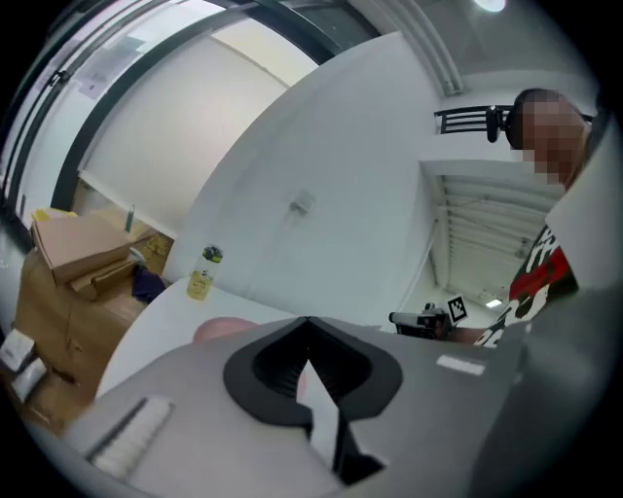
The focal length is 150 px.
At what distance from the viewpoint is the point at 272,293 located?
68.2 cm

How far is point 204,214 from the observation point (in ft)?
1.451

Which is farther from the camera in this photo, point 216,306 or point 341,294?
point 341,294

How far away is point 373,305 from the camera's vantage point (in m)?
1.256

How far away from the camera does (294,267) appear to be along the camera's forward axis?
71.4 centimetres

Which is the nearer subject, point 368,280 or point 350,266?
point 350,266

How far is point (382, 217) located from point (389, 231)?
175 millimetres

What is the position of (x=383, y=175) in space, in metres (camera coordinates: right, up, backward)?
(0.501, 0.497, -0.884)

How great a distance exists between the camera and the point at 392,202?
1.011 m

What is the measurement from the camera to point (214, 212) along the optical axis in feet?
1.515

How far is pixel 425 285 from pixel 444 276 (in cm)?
81.4

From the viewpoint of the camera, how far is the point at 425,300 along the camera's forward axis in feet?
10.225

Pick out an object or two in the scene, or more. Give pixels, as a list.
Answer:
- pink plate (216, 331)

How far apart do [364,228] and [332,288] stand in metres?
0.436

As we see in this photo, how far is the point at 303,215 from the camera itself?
2.194ft

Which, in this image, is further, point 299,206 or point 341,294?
point 341,294

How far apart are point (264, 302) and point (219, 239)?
361 mm

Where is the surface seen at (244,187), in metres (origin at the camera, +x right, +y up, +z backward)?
(-0.247, 0.233, -0.510)
